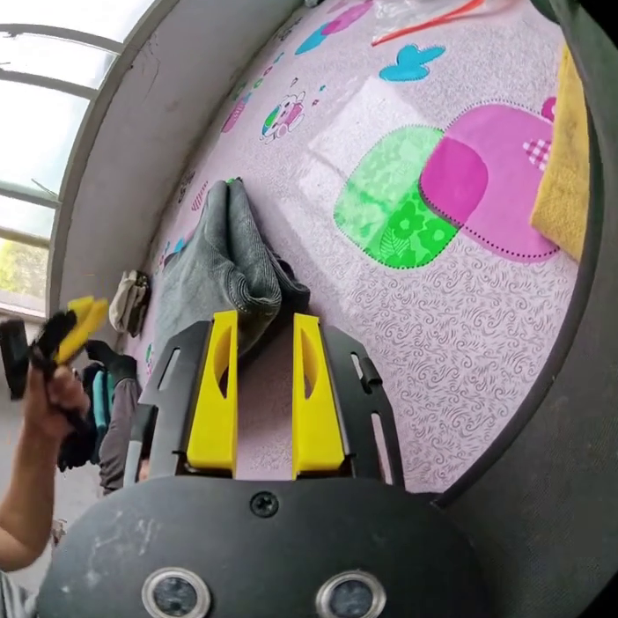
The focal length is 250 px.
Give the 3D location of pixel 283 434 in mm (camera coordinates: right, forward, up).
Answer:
(-22, 235, -129)

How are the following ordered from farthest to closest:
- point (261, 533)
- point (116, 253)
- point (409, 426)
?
point (116, 253), point (409, 426), point (261, 533)

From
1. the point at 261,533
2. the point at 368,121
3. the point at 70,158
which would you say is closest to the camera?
the point at 261,533

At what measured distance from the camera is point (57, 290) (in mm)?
859

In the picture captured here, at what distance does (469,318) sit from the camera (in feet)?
0.509

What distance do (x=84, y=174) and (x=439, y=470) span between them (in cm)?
131.3

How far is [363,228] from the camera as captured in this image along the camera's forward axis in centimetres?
23.2

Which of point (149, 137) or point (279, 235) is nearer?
point (279, 235)

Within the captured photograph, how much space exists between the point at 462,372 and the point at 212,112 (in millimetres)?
1175

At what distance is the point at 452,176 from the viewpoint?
17.7cm

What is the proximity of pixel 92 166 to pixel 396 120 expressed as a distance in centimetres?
112.7

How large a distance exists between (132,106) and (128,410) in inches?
43.62

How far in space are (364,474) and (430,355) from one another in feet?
0.433

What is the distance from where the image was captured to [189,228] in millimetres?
632

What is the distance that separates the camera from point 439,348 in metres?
0.165

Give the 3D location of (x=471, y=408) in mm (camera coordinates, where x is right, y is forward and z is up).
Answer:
(110, 140, -64)

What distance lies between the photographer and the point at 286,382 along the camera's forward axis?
250 mm

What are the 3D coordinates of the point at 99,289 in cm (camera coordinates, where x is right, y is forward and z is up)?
(-109.9, 99.8, 11.1)

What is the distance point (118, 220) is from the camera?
0.863 meters

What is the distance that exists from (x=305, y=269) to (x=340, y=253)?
48mm

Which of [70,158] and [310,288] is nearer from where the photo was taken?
[310,288]

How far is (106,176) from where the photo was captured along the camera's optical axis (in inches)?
28.25
